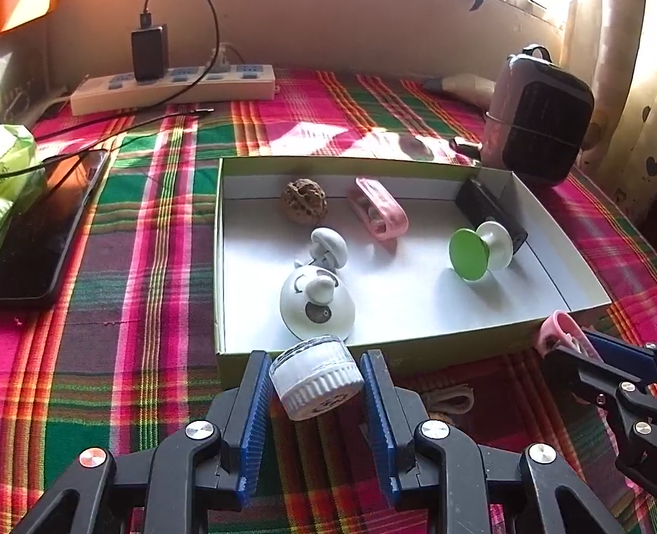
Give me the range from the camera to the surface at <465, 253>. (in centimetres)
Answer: 21.9 cm.
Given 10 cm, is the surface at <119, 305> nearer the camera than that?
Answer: No.
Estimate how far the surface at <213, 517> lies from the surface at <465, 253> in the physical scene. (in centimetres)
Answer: 20.2 cm.
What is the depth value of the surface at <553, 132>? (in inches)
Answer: 11.4 in.
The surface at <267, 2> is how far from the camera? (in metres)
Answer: 0.419 m.
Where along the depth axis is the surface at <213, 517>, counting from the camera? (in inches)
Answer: 4.5 in.
